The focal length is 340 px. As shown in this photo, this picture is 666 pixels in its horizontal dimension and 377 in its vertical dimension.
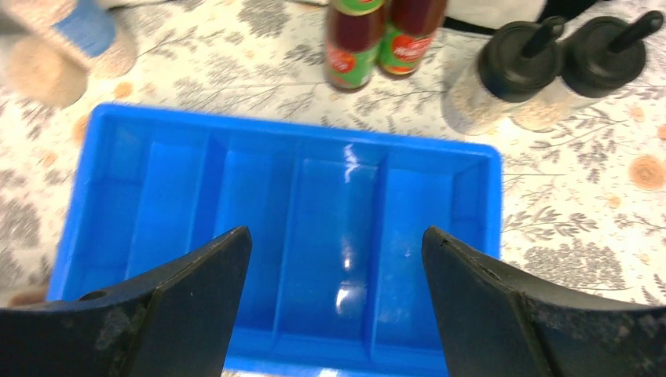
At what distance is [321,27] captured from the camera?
1.276ft

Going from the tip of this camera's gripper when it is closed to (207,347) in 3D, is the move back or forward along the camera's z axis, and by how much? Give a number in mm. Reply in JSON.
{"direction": "back", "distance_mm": 47}

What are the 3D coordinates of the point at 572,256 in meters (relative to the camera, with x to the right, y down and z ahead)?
(0.251, 0.068, 0.356)

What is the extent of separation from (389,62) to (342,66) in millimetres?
58

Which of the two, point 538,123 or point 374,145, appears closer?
point 374,145

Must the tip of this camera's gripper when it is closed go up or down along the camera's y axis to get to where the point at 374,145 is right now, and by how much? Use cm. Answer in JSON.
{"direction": "up", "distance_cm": 5.7}

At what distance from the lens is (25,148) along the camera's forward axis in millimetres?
359

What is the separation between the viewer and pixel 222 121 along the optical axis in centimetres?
28.1

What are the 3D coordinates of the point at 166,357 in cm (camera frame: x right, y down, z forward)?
(-3.9, 3.9, 7.8)

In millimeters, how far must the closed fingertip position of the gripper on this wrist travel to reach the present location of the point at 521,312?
90

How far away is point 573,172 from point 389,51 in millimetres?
243

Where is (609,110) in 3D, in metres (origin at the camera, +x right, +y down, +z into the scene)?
(0.311, -0.093, 0.382)

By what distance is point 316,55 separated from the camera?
1.258ft

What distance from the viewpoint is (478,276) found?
8.9 centimetres

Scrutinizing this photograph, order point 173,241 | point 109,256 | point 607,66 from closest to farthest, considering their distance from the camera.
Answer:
1. point 607,66
2. point 109,256
3. point 173,241

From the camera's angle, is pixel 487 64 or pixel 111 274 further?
pixel 111 274

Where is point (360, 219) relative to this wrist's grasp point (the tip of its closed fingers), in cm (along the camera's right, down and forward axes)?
(2.6, 1.0, 20.5)

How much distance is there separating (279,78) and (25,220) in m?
0.304

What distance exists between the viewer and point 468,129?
359 millimetres

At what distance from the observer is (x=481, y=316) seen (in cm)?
8.7

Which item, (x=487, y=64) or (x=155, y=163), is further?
(x=155, y=163)

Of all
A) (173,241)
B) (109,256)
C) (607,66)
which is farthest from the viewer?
(173,241)

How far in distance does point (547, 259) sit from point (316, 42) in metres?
0.347

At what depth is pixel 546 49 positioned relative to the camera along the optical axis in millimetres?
264

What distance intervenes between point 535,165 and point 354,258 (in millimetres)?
224

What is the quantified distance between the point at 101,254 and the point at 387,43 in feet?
1.062

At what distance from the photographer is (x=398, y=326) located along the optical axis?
339 millimetres
